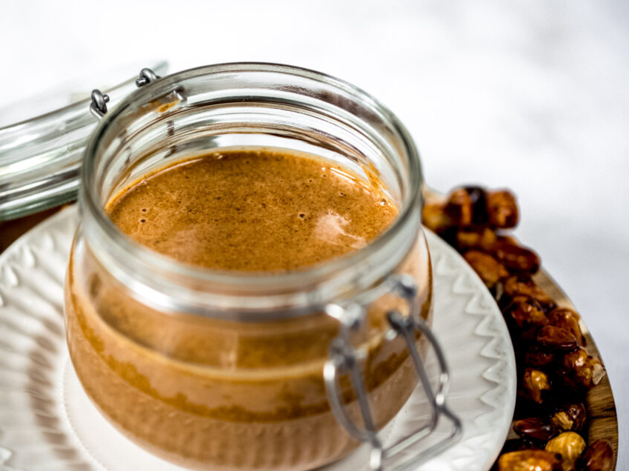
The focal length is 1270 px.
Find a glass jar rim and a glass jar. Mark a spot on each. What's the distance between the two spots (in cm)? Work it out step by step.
Glass jar rim: at (240, 278), depth ≈ 30.3 cm
Glass jar: at (250, 324), depth ≈ 31.3 cm
Difference in the image plane ≈ 1.2 cm
Depth difference = 31.3 - 30.3 = 1.0 cm
Distance = sqrt(difference in the image plane^2 + depth difference^2) = sqrt(1.2^2 + 1.0^2) = 1.6 cm
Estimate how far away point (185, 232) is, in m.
0.363
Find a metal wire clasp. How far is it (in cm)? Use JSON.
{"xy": [353, 369], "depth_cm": 30.8}
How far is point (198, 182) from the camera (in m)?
0.387
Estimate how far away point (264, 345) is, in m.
0.317
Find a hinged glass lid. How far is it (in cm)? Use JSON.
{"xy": [27, 152], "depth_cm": 43.5}
